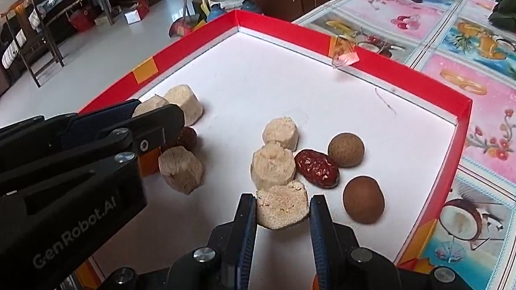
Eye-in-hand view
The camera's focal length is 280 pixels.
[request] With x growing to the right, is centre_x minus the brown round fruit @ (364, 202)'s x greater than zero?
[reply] no
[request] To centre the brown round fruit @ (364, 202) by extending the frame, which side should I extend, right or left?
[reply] right
